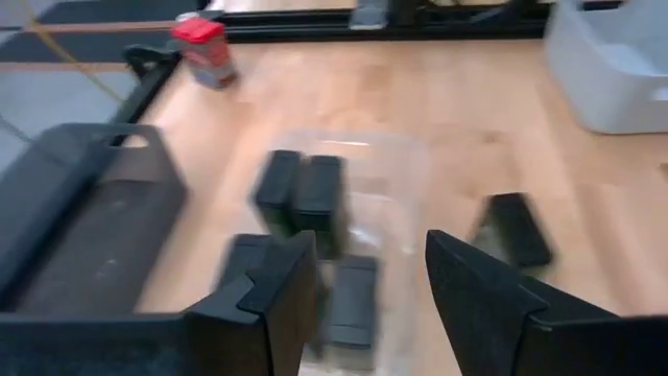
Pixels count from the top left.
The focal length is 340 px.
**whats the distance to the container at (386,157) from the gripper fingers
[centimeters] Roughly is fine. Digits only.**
29

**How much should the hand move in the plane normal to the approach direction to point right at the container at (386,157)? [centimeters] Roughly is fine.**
5 right / 4 down

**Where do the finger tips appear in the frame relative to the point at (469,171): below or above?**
below

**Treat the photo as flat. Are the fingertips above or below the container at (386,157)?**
below

